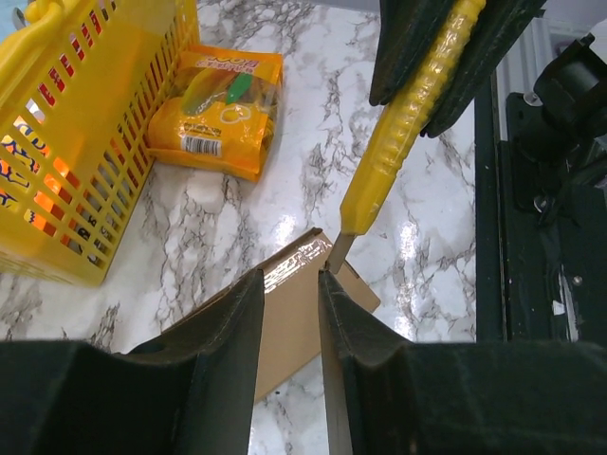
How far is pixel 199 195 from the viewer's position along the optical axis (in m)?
0.451

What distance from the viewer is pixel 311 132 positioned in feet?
1.647

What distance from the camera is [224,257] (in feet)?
1.371

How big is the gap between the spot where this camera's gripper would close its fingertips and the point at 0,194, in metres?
0.213

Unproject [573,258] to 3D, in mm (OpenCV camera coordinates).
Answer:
(312, 31, 429)

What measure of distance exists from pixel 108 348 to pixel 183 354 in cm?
36.1

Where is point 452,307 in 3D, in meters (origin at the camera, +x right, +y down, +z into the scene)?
(0.159, 0.082, 0.401)

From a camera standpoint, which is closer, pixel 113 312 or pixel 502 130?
pixel 113 312

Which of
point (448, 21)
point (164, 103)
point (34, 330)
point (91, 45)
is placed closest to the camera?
point (448, 21)

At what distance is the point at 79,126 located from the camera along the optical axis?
0.296m

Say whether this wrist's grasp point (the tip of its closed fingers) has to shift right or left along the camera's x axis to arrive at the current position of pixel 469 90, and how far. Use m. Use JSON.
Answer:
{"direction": "right", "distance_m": 0.054}

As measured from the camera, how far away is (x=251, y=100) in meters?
0.432

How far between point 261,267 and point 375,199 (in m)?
0.252

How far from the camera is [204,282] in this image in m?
0.404

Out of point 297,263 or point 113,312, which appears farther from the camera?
point 113,312

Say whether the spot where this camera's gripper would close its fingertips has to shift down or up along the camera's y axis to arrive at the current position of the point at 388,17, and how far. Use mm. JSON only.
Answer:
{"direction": "up", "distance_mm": 87}

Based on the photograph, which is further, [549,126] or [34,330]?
[549,126]

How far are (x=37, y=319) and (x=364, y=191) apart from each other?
40.7 cm

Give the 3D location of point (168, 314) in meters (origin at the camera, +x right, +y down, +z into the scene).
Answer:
(-0.144, 0.086, 0.387)

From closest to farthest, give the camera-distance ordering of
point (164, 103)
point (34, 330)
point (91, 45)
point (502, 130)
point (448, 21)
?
point (448, 21) → point (91, 45) → point (34, 330) → point (164, 103) → point (502, 130)

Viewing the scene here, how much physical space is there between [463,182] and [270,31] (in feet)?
1.257

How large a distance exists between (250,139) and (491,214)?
1.010 feet

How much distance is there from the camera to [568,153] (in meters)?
0.454

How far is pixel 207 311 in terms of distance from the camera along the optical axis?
100 millimetres

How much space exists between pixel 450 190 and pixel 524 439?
1.559 ft

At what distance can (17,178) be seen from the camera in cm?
24.6

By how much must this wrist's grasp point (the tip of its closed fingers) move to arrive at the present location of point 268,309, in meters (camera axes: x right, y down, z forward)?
(-0.028, 0.052, 0.191)
